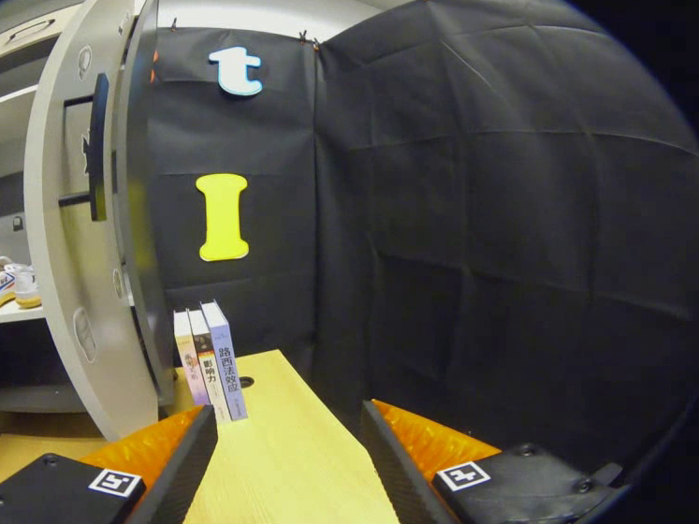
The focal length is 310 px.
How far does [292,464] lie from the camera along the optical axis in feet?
1.26

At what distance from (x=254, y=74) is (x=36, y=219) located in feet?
3.45

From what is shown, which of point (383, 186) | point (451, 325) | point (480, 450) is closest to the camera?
point (480, 450)

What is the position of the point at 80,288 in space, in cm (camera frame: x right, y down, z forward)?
(-21.5, 2.2, 16.7)

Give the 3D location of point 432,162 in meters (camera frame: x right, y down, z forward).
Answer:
(0.213, -0.272, 0.672)

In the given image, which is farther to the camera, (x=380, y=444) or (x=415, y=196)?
(x=415, y=196)

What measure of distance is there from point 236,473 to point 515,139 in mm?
873

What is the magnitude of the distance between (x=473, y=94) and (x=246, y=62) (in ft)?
2.61

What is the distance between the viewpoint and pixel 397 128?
0.73 metres

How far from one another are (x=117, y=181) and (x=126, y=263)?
0.447 feet

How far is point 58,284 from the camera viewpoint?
12.5 cm

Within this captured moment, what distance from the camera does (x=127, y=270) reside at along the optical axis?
336 mm

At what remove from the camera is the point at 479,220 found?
607 mm

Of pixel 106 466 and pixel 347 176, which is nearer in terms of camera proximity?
pixel 106 466

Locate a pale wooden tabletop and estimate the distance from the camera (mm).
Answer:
(282, 493), 314 mm

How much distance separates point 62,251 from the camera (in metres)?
0.14

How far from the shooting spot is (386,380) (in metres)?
0.86

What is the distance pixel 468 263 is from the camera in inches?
25.28
